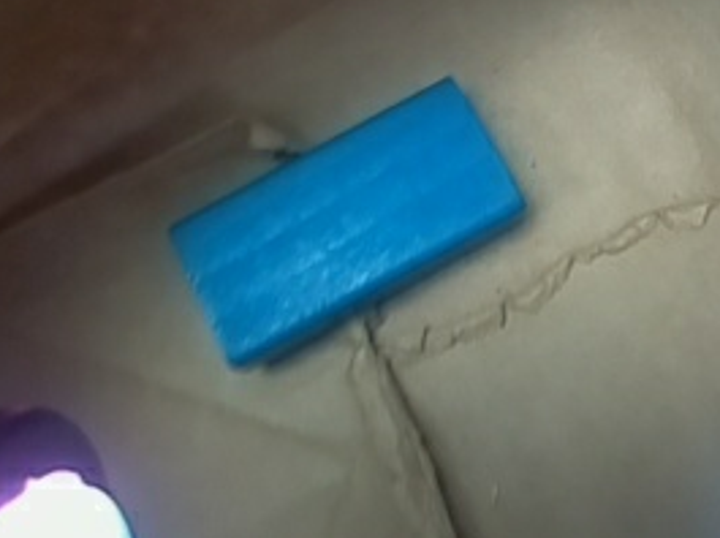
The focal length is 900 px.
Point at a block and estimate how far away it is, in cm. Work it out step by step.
Position in the image: (414, 188)
Endpoints: (202, 303), (493, 144)
Size in the image = sqrt((493 - 202)^2 + (303 - 144)^2) = 332 px
Real size: about 6.3 cm
Depth = focal length * real size / size in the image = 900 * 6.3 / 332 = 17.1 cm
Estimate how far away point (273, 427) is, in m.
0.18
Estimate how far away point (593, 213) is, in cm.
18.4
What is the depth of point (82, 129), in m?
0.19
